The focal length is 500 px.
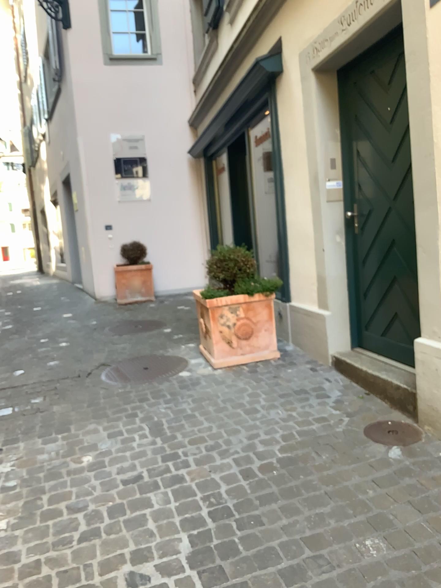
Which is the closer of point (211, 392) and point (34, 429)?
point (34, 429)

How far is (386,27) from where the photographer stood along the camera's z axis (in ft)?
9.09

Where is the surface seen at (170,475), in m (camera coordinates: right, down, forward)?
(-0.25, 0.88, 2.39)

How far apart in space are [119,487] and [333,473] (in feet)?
3.28

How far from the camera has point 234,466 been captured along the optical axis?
2.42 metres

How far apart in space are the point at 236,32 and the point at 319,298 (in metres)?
2.74

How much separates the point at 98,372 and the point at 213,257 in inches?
52.3

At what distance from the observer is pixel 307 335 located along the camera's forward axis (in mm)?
4051

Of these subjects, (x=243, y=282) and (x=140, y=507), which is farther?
(x=243, y=282)

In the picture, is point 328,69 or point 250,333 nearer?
point 328,69

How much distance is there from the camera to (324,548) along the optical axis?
1839mm

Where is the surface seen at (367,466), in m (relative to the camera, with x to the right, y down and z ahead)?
(0.69, 0.82, 2.32)

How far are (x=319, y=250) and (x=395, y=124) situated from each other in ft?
3.51

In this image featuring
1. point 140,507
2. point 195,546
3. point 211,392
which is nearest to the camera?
point 195,546

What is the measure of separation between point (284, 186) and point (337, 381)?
5.65 ft

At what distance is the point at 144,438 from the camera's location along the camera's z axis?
2801 millimetres

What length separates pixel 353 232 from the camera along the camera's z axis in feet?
12.2

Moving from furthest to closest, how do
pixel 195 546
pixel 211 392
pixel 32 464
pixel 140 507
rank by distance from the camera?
pixel 211 392, pixel 32 464, pixel 140 507, pixel 195 546

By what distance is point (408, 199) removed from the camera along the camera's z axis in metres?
2.83

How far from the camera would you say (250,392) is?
3.35 m

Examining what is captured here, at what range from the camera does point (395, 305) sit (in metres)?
3.12

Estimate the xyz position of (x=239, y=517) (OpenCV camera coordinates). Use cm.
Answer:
(7, 93, 206)

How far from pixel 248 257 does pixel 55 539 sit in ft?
8.27
